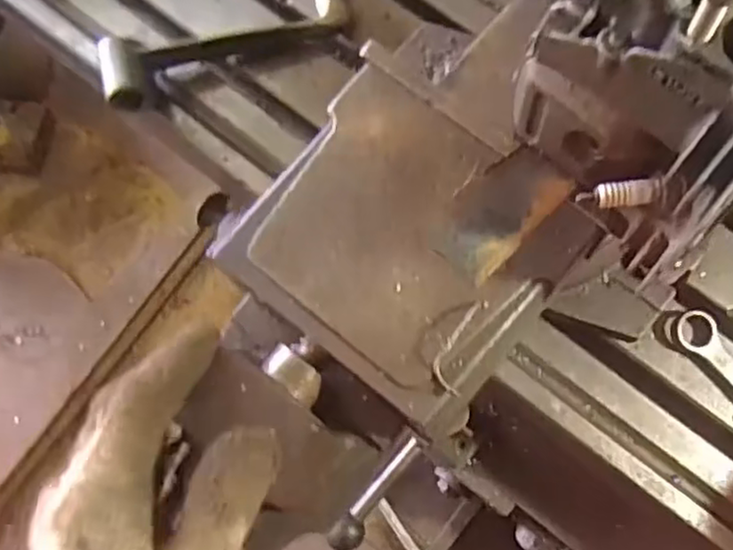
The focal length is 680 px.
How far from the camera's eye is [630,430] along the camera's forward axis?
42.5 cm

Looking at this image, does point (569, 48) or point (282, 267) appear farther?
point (282, 267)

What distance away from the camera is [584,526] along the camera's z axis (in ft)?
1.612

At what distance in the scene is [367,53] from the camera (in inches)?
14.11

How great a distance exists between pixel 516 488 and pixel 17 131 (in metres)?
1.308

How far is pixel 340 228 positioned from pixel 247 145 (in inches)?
8.32

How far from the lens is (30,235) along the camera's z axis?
1.420m

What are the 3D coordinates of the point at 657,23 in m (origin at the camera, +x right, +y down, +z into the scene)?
(0.099, -0.083, 0.236)

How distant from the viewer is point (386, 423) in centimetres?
33.9

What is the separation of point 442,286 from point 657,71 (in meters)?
0.126

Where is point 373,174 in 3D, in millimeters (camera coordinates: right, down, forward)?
(4, -47, 334)

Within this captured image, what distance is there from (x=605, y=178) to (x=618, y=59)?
0.199ft

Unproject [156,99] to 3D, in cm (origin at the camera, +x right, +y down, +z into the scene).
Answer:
(-15.2, -12.4, 52.5)

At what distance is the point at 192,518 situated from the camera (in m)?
0.258

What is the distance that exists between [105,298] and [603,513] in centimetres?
116.5

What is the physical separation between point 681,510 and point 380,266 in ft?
0.845

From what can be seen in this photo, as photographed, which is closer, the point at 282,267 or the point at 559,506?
the point at 282,267

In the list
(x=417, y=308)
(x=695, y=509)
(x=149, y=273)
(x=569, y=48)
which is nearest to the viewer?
(x=569, y=48)

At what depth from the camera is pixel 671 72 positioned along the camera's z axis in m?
0.235

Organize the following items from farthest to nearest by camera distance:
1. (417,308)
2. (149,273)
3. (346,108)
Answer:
(149,273) → (346,108) → (417,308)

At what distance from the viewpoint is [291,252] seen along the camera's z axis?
32.7cm

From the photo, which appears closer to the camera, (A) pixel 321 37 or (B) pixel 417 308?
(B) pixel 417 308

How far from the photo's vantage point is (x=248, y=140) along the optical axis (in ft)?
1.690
